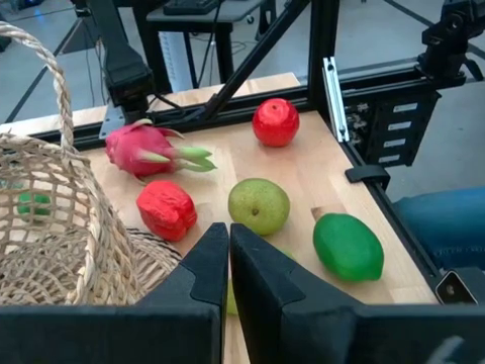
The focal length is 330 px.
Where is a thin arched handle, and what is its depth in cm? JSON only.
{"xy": [62, 99], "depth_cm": 28.2}
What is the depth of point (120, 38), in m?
0.57
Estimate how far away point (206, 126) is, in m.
0.67
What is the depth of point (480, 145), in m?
1.64
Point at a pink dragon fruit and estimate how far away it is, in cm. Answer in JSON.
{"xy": [144, 147], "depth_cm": 53.4}
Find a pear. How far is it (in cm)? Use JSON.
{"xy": [259, 206], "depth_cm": 41.9}
